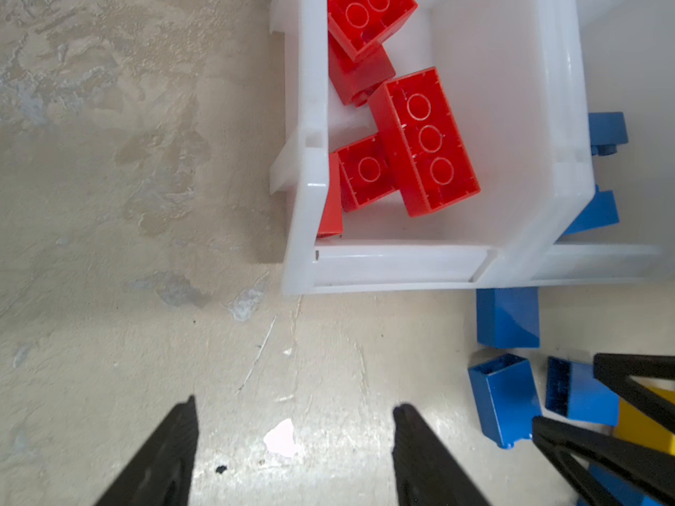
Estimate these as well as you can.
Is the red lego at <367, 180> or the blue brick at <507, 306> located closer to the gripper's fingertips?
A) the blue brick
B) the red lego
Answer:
B)
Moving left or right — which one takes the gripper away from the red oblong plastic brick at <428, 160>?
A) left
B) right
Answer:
A)
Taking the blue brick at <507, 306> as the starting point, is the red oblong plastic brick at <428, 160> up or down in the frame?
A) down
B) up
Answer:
B)
